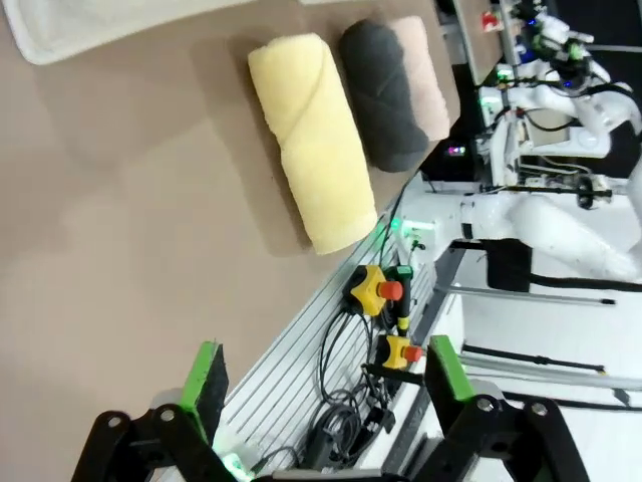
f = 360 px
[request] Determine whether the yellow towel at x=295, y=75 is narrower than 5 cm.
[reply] No
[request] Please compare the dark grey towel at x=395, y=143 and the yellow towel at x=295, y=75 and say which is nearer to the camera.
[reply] The yellow towel
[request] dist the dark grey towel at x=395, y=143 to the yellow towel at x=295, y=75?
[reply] 20.4 cm
